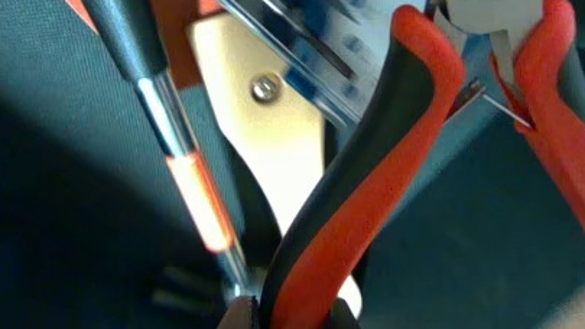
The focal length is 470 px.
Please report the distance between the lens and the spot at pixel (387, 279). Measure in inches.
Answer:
Estimated at 7.2in.
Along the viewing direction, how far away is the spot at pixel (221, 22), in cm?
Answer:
The camera is 12.3cm from the spot at pixel (221, 22).
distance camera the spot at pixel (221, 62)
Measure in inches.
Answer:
Somewhere near 5.0in.
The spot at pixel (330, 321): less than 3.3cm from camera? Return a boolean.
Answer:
false
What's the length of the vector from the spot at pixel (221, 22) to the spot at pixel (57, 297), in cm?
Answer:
Around 9.7cm.
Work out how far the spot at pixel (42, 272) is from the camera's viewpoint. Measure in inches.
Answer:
5.8in from the camera.
